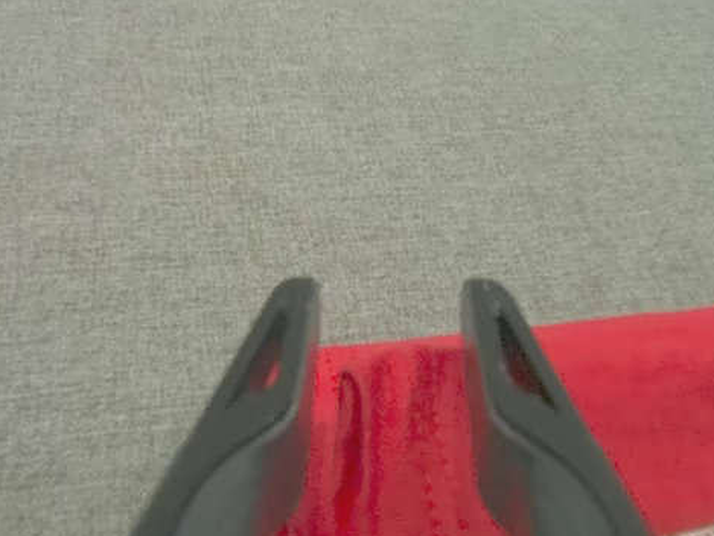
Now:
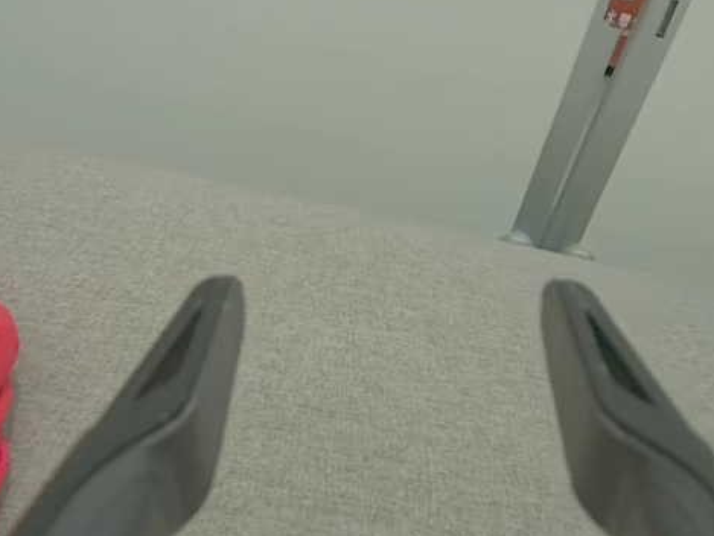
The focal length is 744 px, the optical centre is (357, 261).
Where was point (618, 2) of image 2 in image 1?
out of view
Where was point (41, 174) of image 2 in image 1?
out of view
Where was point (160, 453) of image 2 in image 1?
on the gripper
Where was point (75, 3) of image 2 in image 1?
out of view
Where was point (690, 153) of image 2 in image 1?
out of view
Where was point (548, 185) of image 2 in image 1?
out of view
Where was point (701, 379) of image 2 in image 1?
out of view
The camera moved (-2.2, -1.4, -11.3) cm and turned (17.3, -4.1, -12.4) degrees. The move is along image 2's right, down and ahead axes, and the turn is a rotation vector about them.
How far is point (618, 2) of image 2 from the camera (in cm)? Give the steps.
Match in image 1: out of view, so can't triangulate
Estimated depth ≈ 66.9 cm
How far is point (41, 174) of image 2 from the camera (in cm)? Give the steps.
Match in image 1: out of view, so can't triangulate
Estimated depth ≈ 40.3 cm
